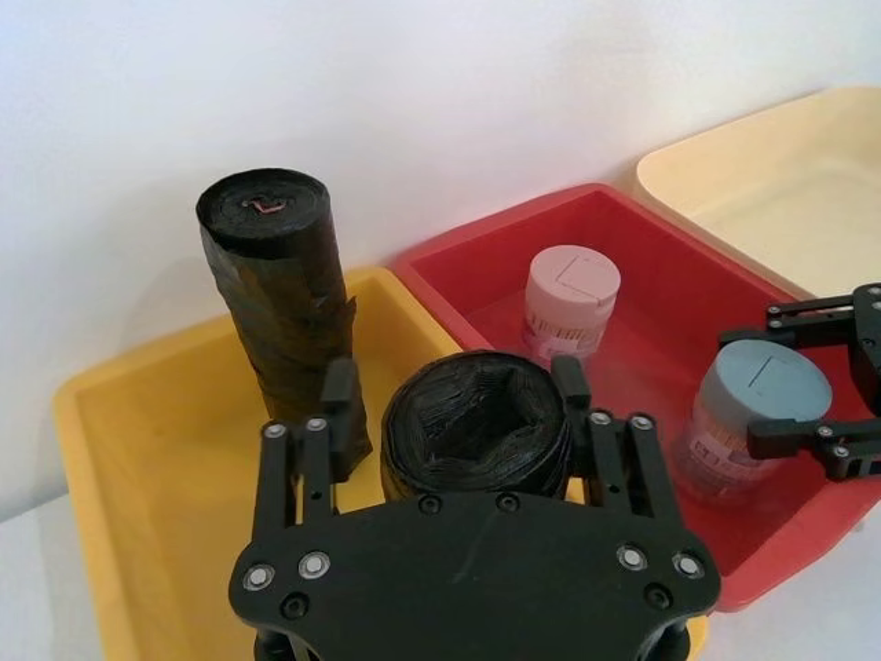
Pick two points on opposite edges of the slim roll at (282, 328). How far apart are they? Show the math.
Physical span ≈ 4.8 cm
Opposite edges: (240, 339), (355, 311)
Span in the image = √((355 - 240)² + (339 - 311)²) = 118 px
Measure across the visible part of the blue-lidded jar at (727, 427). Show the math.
Physical span ≈ 8.2 cm
Opposite edges: (687, 469), (800, 354)
Span in the image = √((800 - 687)² + (469 - 354)²) = 161 px
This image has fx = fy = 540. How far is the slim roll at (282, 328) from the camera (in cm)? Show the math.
Distance from the camera = focal length × physical span / span in the image = 540 × 4.8 / 118 = 22.0 cm
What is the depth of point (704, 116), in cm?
45.5
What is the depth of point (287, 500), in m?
0.138
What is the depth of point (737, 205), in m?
0.521
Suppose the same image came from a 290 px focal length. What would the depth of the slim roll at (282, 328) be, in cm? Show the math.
Distance from the camera = focal length × physical span / span in the image = 290 × 4.8 / 118 = 11.8 cm
